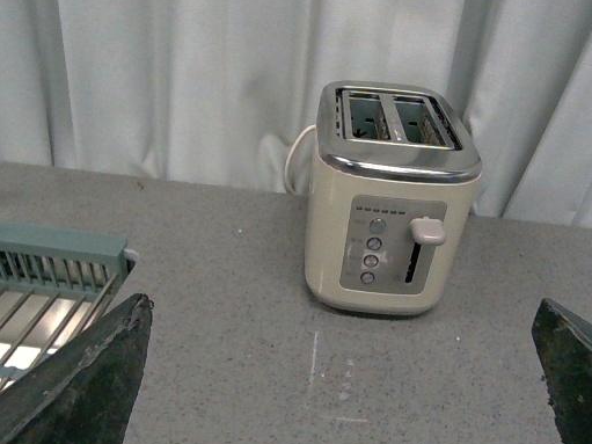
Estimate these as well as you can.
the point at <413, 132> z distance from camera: 53.9 cm
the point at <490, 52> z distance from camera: 55.3 cm
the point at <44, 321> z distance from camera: 49.8 cm
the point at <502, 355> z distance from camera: 45.9 cm
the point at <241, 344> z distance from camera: 44.9 cm
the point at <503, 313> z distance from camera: 51.1 cm
